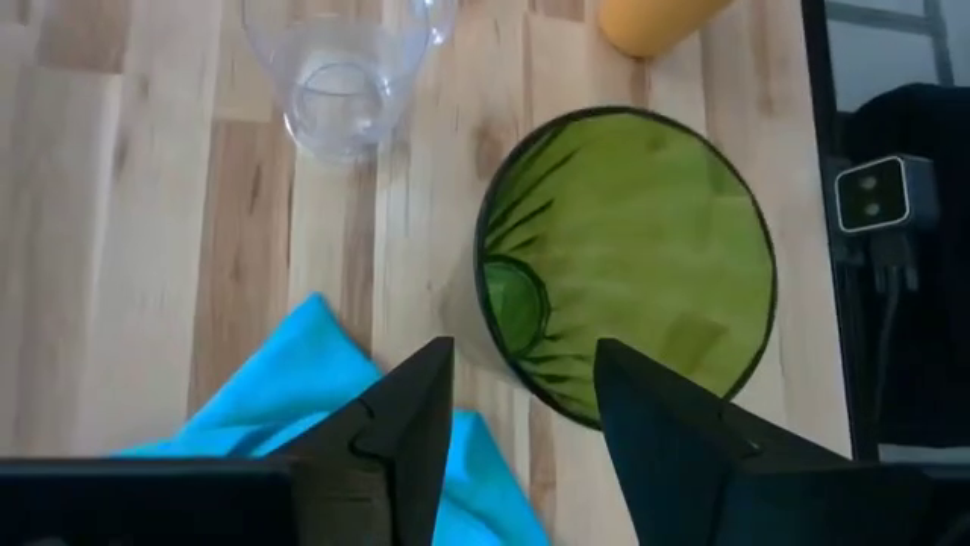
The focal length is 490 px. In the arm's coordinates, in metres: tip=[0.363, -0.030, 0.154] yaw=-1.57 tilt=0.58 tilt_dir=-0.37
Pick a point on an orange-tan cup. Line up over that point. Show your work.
Orange-tan cup: pixel (644, 25)
Going straight down, the gripper lands at: (438, 367)
Gap right in the picture: about 0.121 m
Gap up in the picture: about 0.210 m
Picture right, in the arm's axes = (cos(yaw), sin(yaw)) = (cos(-1.57), sin(-1.57)) = (0.001, -1.000)
Picture up, in the arm's axes = (-sin(yaw), cos(yaw)) = (1.000, 0.001)
Move = gap right * picture right + gap up * picture up = 0.121 * (0.001, -1.000) + 0.210 * (1.000, 0.001) = (0.210, -0.121) m
New position = tip + move = (0.363, -0.030) + (0.210, -0.121) = (0.573, -0.151) m
Distance to move = sqrt(0.210^2 + (-0.121)^2) = 0.242 m
Lined up before moving (within 0.02 m)? 0.242 >= 0.02, so no
